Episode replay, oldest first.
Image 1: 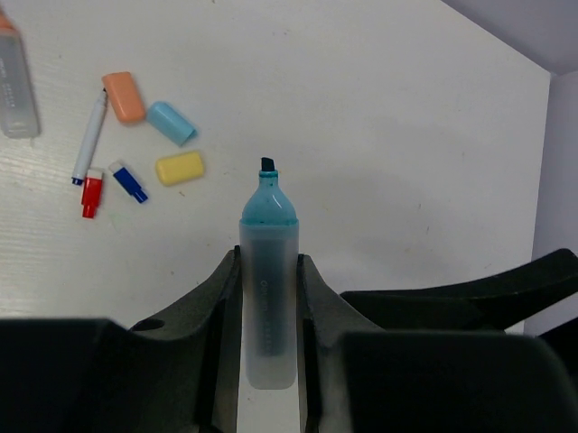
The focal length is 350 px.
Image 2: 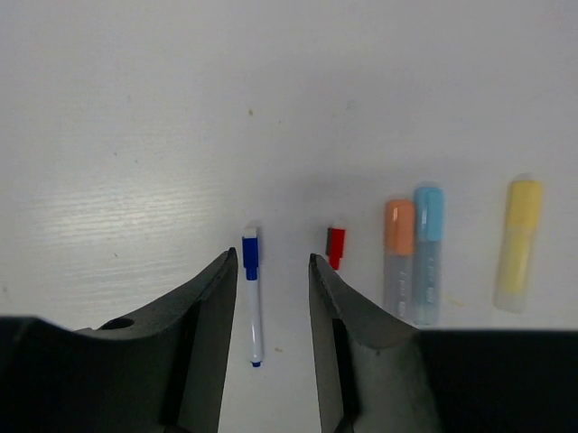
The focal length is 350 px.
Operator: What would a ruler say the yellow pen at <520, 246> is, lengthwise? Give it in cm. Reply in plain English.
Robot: The longest visible dimension of the yellow pen at <520, 246> is 12.0 cm.
